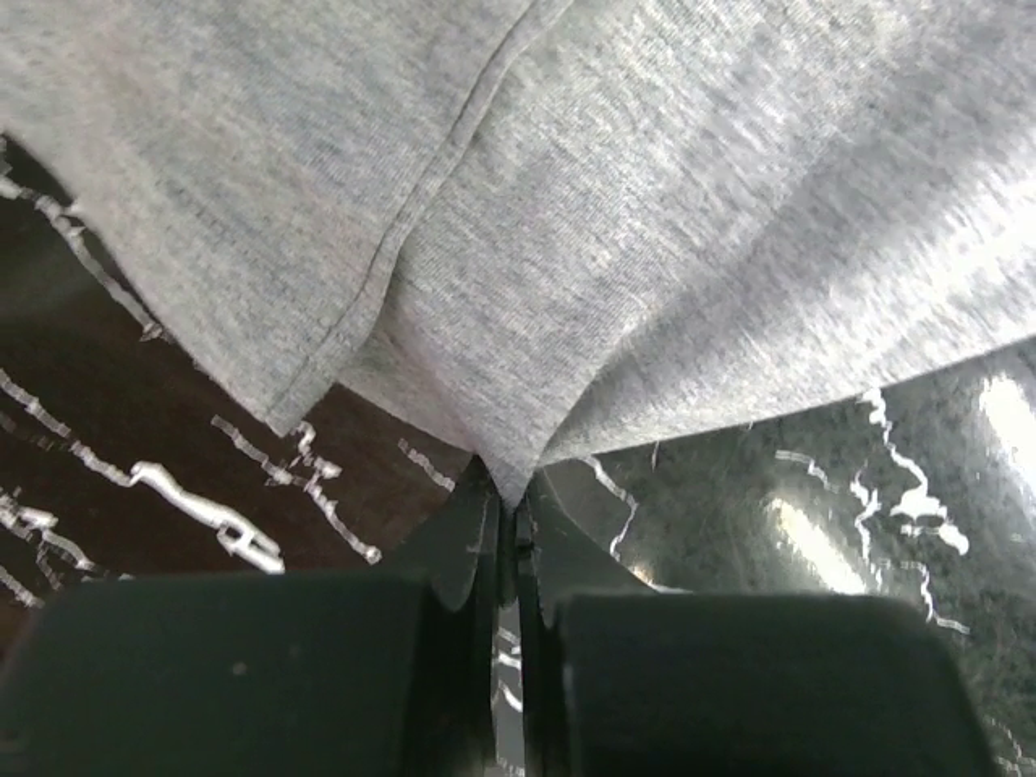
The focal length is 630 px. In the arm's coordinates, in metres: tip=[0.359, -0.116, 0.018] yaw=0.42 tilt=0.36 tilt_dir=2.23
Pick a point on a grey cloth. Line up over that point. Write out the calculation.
Grey cloth: pixel (620, 222)
Going straight down, the gripper lands at: (512, 476)
Offset right in the image: about 0.020 m
Offset up in the image: about 0.060 m
Image right, in the arm's axes = (cos(yaw), sin(yaw)) = (cos(0.42), sin(0.42)) = (0.913, 0.408)
Image up, in the arm's axes = (-sin(yaw), cos(yaw)) = (-0.408, 0.913)
Move = offset right * image right + offset up * image up = 0.020 * (0.913, 0.408) + 0.060 * (-0.408, 0.913) = (-0.006, 0.063) m
Target = tip + move = (0.359, -0.116) + (-0.006, 0.063) = (0.353, -0.053) m
Distance to move = sqrt((-0.006)^2 + 0.063^2) = 0.063 m
Already lined up (within 0.02 m)? 0.063 >= 0.02, so no
